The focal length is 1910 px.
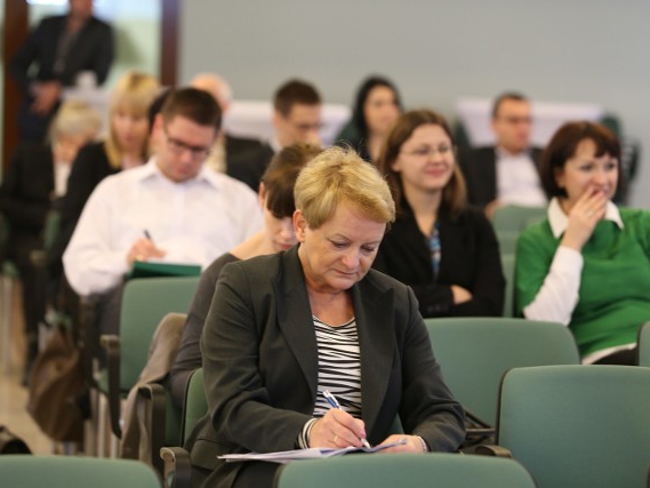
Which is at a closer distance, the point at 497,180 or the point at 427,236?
the point at 427,236

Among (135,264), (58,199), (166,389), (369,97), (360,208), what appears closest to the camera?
(360,208)

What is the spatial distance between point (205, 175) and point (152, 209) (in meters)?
0.27

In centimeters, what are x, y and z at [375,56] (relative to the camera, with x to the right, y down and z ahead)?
(39, -144, 1472)

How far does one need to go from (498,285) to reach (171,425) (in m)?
1.66

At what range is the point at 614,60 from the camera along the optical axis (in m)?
15.3

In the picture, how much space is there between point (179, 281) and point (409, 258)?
2.64 ft

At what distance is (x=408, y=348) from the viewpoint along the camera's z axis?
4.30 m

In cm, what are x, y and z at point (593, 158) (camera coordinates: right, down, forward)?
(91, -29, 647)

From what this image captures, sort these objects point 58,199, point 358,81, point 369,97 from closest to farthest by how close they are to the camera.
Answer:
point 58,199 < point 369,97 < point 358,81

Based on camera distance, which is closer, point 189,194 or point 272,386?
point 272,386

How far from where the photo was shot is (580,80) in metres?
15.2

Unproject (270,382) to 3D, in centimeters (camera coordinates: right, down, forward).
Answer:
(-12, 30, 411)

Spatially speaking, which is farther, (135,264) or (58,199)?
(58,199)

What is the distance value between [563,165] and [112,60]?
833 cm

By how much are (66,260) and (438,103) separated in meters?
8.33

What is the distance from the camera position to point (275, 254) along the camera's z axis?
4302 millimetres

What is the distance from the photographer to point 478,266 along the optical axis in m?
6.49

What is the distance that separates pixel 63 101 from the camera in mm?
13834

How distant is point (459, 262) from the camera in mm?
6456

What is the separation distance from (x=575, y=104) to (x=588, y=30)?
596 mm

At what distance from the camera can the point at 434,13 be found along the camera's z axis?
14845mm

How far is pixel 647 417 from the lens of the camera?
440 cm
